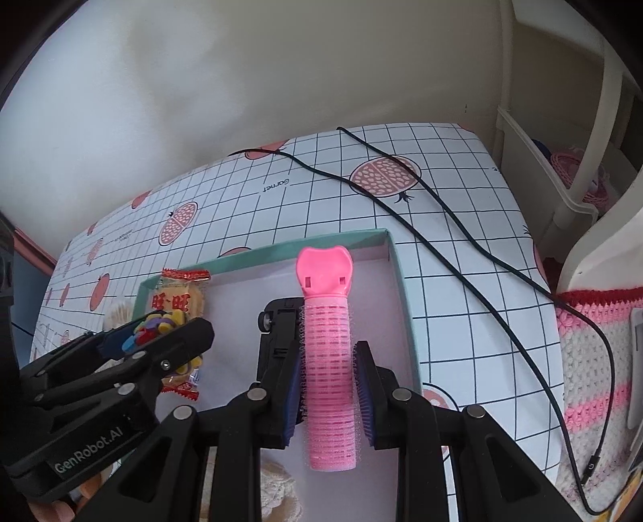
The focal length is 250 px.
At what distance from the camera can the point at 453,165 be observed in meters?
0.20

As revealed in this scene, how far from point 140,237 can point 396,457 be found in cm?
41.0

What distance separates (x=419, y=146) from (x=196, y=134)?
15.09 inches

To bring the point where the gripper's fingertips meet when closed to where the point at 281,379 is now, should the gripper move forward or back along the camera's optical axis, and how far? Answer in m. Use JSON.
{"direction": "back", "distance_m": 0.041}

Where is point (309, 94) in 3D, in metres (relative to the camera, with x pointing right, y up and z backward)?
(-0.024, 0.284, -0.292)

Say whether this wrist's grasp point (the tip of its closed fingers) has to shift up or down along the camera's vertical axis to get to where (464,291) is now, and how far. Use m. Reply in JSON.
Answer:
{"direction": "up", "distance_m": 0.031}

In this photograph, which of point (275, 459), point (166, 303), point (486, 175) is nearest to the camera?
point (275, 459)

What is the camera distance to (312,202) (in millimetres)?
221

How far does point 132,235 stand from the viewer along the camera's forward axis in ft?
1.03

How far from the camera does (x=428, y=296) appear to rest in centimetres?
15.4

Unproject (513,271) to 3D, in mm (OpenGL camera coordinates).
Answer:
(134, 8, -139)

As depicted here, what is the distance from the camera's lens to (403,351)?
13.8 cm

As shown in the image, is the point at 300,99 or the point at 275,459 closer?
the point at 275,459

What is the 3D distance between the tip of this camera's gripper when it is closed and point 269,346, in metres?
0.03

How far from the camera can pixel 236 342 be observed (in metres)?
0.17

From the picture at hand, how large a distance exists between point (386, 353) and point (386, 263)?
6.2 centimetres

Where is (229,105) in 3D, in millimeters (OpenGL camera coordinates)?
(-156, 291, -305)

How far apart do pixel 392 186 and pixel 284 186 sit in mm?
111

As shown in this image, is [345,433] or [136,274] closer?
[345,433]

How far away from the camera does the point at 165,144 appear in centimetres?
36.1

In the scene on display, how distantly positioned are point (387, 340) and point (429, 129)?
25.5 centimetres

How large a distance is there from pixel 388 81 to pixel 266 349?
37.0 centimetres

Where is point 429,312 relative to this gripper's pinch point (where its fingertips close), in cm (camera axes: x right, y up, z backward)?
(6.6, 1.7, -2.0)

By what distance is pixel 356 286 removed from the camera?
16.6 cm

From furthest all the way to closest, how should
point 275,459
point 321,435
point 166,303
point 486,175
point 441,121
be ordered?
1. point 441,121
2. point 486,175
3. point 166,303
4. point 275,459
5. point 321,435

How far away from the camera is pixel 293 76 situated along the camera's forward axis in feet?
0.87
